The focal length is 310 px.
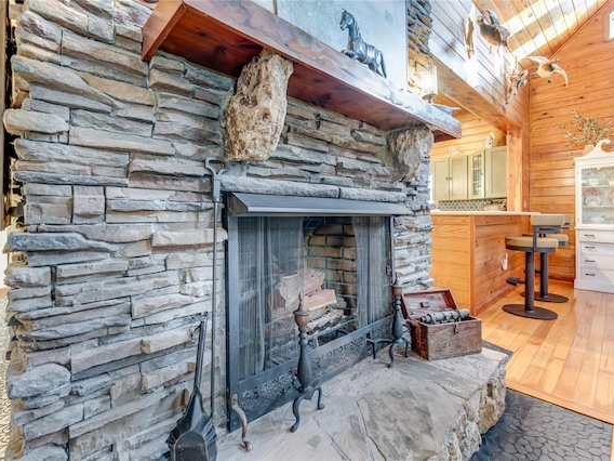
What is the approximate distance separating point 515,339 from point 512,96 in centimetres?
337

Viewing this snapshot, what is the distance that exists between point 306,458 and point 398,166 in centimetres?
152

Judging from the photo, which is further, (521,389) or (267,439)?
(521,389)

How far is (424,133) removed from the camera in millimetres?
1784

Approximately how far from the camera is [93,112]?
3.09ft

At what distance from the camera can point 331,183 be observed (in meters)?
1.60

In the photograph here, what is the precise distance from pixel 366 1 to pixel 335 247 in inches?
53.5

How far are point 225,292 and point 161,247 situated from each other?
29cm

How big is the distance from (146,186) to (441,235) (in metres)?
3.05

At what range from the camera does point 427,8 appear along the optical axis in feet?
7.83

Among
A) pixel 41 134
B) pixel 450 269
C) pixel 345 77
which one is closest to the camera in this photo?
pixel 41 134

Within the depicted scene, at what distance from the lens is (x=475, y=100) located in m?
3.53

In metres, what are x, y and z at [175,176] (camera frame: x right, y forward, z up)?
(-0.45, 1.08, 0.18)

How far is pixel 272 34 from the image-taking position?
3.18 ft

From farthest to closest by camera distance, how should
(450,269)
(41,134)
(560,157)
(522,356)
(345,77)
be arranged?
(560,157)
(450,269)
(522,356)
(345,77)
(41,134)

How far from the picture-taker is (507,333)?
2782 mm

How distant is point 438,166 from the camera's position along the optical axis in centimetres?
567

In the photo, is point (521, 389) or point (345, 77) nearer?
point (345, 77)

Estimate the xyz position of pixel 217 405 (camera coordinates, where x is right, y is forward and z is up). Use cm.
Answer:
(-33, 117, -65)

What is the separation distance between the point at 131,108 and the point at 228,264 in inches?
24.0

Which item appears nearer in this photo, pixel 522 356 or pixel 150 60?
pixel 150 60

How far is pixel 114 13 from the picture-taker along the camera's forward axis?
977 millimetres

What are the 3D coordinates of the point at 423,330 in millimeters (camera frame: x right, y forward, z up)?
(656, 1777, -564)
